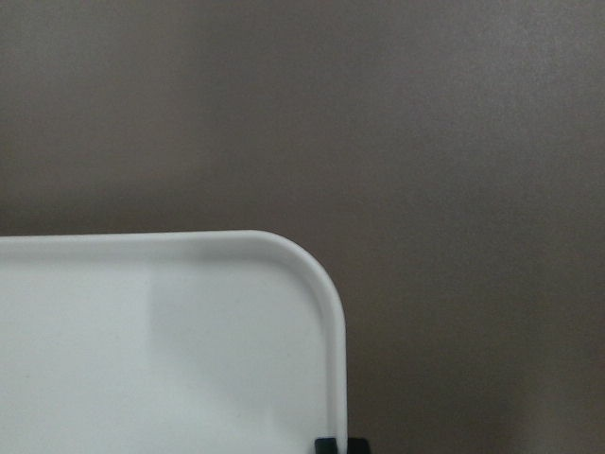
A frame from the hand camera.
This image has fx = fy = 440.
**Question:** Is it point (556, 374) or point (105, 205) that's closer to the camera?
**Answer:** point (556, 374)

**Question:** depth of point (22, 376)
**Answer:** roughly 7.3 inches

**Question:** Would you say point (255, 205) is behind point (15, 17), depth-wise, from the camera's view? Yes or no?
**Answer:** no

